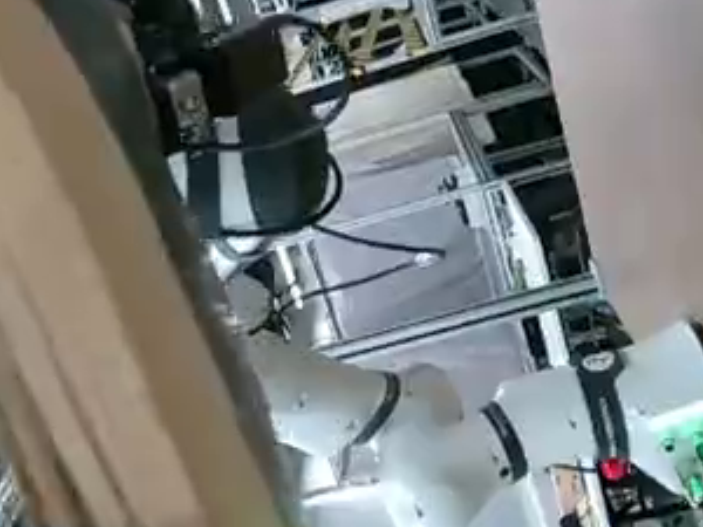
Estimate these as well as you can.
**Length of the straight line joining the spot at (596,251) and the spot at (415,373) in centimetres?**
~60.5cm

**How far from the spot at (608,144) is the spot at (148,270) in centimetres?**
~120.8cm

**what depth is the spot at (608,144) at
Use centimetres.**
~124.5cm

